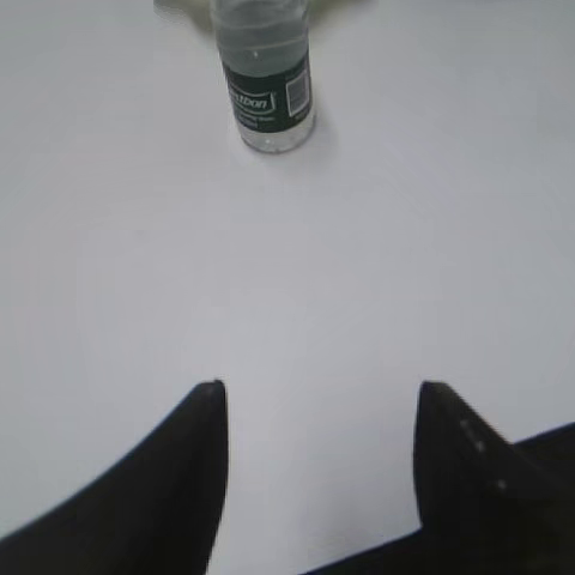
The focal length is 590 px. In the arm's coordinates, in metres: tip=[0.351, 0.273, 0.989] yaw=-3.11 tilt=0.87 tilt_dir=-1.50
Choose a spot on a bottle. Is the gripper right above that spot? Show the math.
Bottle: pixel (262, 42)
Spot straight below the gripper: (333, 528)
Gap right in the image ≈ -0.037 m
Gap up in the image ≈ 0.256 m
Image right, in the arm's axes = (cos(yaw), sin(yaw)) = (cos(-3.11), sin(-3.11)) = (-1.000, -0.032)
Image up, in the arm's axes = (-sin(yaw), cos(yaw)) = (0.032, -1.000)
Move = gap right · image right + gap up · image up = -0.037 · (-1.000, -0.032) + 0.256 · (0.032, -1.000) = (0.045, -0.255) m
New position = tip + move = (0.351, 0.273) + (0.045, -0.255) = (0.396, 0.018) m
Distance to move = √(0.045² + (-0.255)²) = 0.259 m
Lined up (within 0.02 m)? 0.259 ≥ 0.02, so no
